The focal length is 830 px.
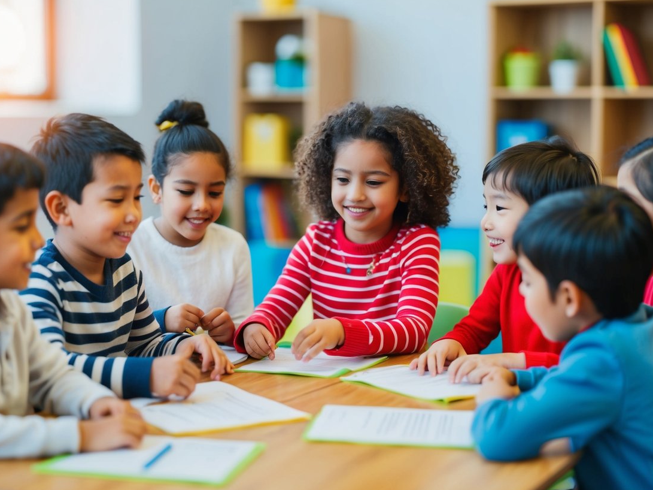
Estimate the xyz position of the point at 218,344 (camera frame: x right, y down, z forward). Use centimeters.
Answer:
(-24, 22, 189)

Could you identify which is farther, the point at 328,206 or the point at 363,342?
the point at 328,206

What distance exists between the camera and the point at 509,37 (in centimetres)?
417

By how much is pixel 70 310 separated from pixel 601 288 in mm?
908

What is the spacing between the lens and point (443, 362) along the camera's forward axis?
1635mm

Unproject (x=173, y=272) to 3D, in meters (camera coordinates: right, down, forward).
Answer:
(-0.40, 0.07, 2.18)

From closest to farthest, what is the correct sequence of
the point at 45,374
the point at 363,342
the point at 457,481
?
the point at 457,481 → the point at 45,374 → the point at 363,342

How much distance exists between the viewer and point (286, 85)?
4605 millimetres

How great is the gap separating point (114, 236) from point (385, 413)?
597 mm

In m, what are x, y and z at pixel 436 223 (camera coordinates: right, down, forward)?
(0.28, -0.05, 2.11)

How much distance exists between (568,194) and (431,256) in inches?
28.6

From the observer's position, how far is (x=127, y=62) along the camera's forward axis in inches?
170

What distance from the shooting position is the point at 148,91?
4.38 meters

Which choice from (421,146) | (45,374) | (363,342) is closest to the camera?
(45,374)

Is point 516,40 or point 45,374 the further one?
point 516,40

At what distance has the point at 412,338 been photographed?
5.82ft

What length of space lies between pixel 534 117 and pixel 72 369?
3.43 m

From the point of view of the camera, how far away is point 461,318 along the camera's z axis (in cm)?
206

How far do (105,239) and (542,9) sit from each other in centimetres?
331

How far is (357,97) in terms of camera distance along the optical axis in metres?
4.78

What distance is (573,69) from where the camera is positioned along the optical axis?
3.99 m

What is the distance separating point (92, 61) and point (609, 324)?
357 cm
